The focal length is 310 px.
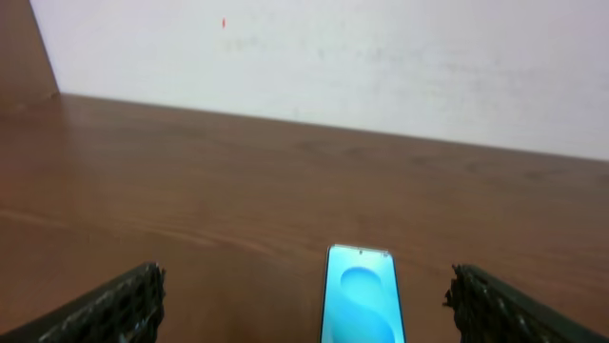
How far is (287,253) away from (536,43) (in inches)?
21.71

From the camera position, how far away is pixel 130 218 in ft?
1.134

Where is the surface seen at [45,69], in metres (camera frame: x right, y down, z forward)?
(-0.513, -0.201, 0.599)

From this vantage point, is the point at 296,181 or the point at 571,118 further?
the point at 571,118

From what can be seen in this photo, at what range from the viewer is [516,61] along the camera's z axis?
1.771 ft

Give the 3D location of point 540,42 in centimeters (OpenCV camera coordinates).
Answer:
(39.9, -22.1, 52.3)

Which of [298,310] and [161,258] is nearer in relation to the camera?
[298,310]

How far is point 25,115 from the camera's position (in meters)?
0.532

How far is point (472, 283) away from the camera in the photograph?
0.299ft

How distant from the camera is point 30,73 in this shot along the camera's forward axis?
1.874 feet

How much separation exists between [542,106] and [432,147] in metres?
0.219

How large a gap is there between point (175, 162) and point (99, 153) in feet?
0.374

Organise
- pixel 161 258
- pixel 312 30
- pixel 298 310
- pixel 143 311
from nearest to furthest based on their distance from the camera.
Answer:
pixel 143 311, pixel 298 310, pixel 161 258, pixel 312 30

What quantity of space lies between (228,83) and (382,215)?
0.393 metres

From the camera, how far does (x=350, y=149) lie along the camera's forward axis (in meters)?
0.544

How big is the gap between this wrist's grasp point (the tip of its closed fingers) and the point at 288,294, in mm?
205

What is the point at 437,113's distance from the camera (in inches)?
23.53

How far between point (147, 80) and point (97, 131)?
6.14 inches

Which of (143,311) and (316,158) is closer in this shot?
(143,311)

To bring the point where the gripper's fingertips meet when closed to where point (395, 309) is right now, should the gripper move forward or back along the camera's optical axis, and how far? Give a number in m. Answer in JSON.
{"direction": "forward", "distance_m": 0.176}

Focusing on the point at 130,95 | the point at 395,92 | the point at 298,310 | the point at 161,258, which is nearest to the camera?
the point at 298,310

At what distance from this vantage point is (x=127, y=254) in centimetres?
30.3

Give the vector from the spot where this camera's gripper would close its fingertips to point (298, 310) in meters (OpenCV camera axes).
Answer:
(-0.007, 0.088, 0.176)

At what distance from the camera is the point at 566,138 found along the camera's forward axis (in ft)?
1.980

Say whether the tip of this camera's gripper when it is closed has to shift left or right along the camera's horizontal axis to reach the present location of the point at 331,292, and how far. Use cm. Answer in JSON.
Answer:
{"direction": "right", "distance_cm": 2.3}

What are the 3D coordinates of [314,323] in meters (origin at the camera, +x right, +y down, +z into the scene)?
(0.006, 0.129, 0.262)

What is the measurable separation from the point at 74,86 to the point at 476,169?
31.18 inches
